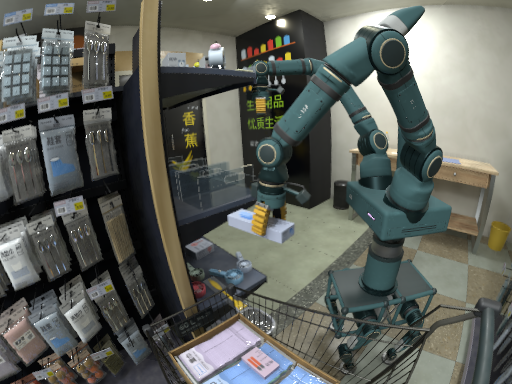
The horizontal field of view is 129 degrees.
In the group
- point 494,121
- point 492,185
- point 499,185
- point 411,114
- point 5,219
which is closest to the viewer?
point 411,114

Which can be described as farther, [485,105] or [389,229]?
[485,105]

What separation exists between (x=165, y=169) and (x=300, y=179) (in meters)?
2.685

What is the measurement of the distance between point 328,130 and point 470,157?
6.627 feet

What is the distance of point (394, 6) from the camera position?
1818 mm

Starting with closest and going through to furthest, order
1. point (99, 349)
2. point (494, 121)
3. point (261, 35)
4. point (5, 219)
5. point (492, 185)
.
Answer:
1. point (5, 219)
2. point (99, 349)
3. point (492, 185)
4. point (494, 121)
5. point (261, 35)

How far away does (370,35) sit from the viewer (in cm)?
31.6

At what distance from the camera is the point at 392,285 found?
821 millimetres

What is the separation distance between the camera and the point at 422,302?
1.217 meters

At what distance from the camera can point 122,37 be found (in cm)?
215.5

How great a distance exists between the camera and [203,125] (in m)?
3.298

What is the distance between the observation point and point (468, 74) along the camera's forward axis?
60.03 inches

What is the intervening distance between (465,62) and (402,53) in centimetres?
270.4

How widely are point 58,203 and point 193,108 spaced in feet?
9.738

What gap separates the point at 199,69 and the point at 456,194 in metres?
2.983

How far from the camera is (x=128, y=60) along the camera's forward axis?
2309mm

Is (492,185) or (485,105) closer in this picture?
(492,185)

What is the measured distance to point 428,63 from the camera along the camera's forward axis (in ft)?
6.102

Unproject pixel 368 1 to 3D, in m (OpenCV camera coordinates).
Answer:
(1.379, -2.335, 1.858)

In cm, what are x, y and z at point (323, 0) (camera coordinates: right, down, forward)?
(82.8, -235.0, 201.7)

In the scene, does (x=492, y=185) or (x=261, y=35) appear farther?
(x=261, y=35)

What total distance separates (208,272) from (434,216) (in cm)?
101.7

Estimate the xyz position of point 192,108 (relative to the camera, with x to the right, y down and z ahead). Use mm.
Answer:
(-934, -1228, 3114)
